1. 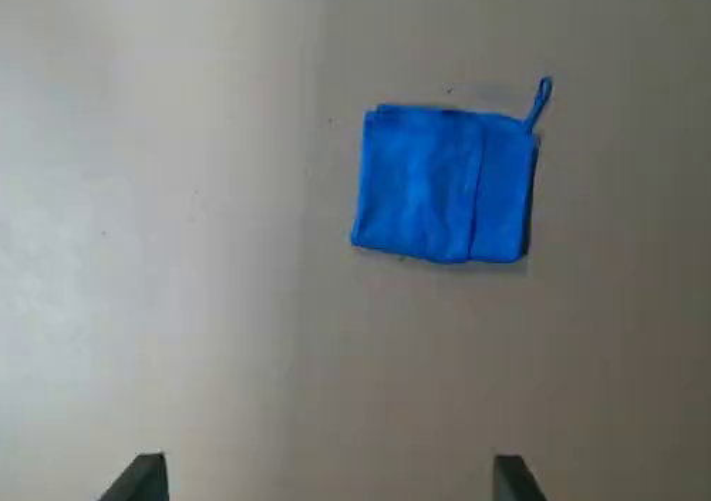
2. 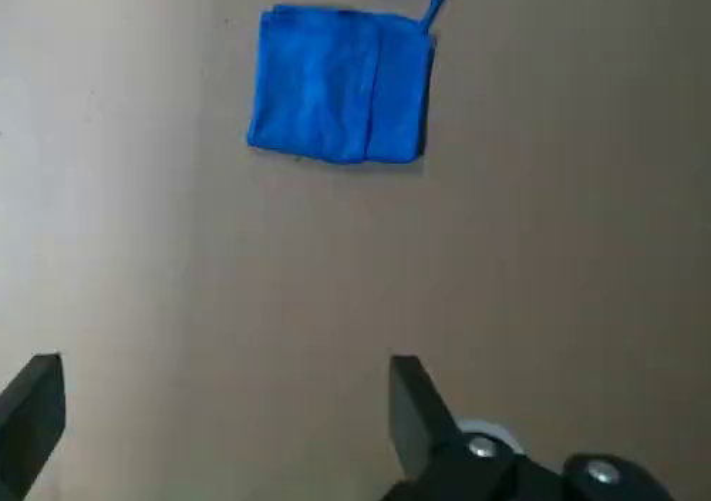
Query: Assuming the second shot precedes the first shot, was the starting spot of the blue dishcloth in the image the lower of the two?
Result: no
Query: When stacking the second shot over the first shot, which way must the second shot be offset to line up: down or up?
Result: down
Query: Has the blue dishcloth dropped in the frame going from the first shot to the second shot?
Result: no
